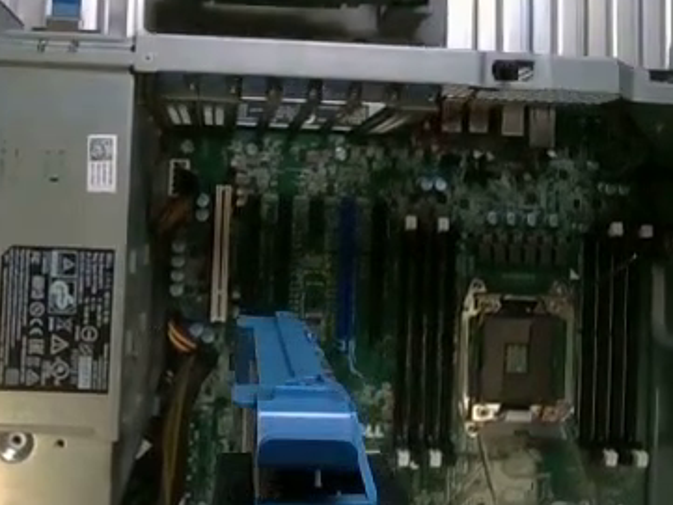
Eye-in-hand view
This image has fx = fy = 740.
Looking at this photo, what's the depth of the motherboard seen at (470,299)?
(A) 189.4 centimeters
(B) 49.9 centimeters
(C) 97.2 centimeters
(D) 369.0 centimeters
(B)
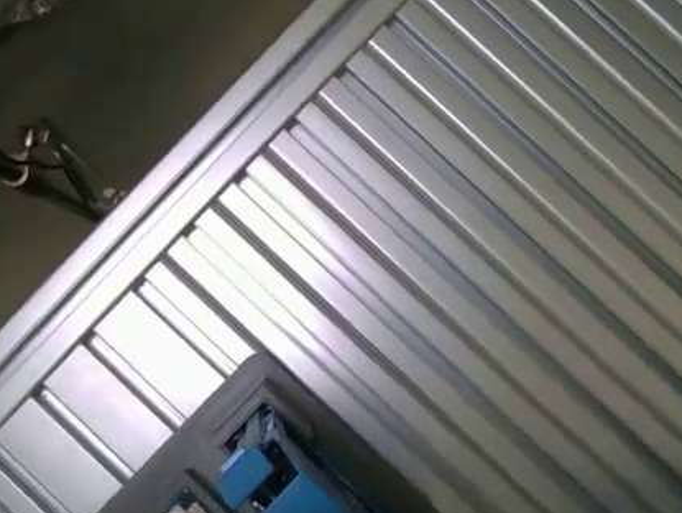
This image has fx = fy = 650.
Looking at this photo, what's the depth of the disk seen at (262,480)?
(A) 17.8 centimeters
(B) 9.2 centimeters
(A)
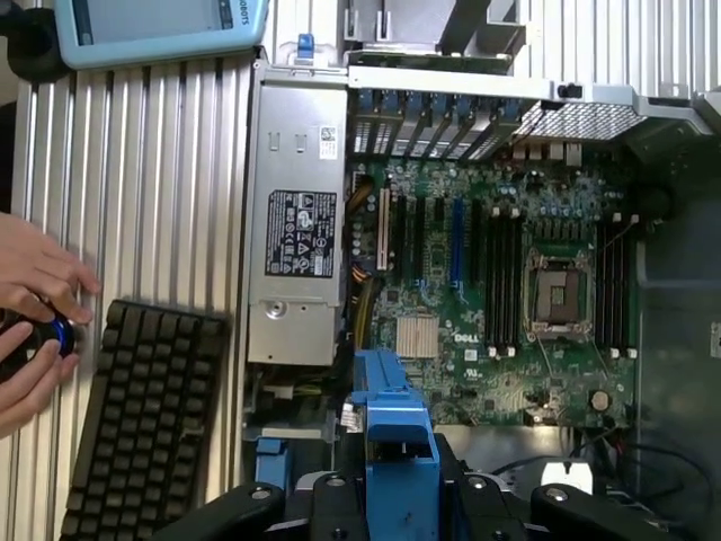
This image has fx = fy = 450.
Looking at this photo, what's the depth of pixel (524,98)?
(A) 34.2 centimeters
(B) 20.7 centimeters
(A)
